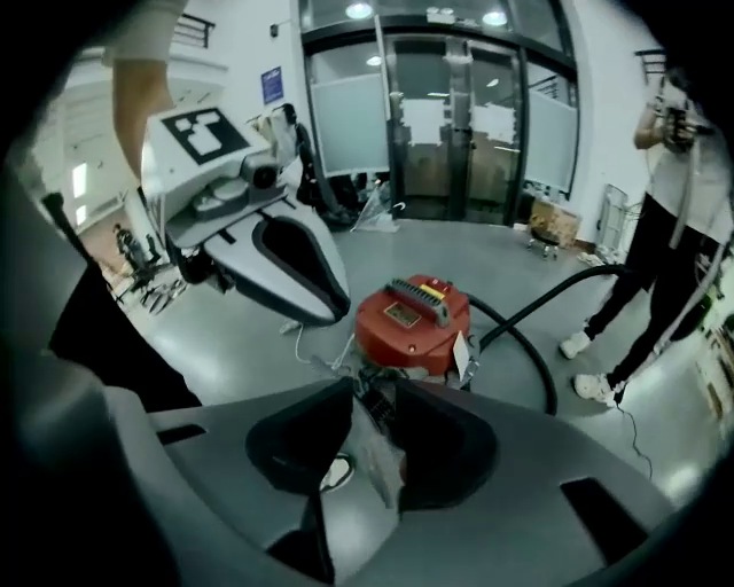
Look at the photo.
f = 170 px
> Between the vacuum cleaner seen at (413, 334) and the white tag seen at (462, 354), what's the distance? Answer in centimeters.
11.4 centimeters
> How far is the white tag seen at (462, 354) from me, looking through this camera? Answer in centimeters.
29.4 centimeters
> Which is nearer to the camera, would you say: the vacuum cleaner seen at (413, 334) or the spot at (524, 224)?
the vacuum cleaner seen at (413, 334)
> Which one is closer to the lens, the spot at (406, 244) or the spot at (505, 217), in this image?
the spot at (406, 244)
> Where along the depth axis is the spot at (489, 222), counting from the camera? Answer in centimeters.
202.6 centimeters
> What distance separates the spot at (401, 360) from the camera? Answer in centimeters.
26.4 centimeters
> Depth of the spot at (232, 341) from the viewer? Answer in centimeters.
79.1 centimeters
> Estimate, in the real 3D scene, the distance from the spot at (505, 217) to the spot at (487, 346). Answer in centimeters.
220.8 centimeters
